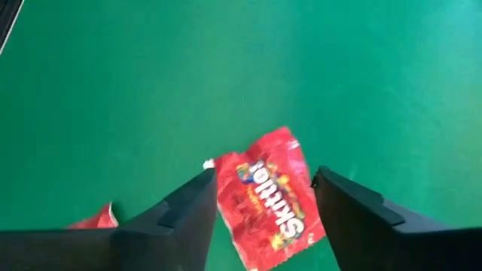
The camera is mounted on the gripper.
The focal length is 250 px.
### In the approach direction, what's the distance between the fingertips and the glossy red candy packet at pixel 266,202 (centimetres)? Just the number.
4.7

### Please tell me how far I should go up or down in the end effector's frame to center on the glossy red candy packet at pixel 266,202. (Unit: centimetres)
down by 4.8

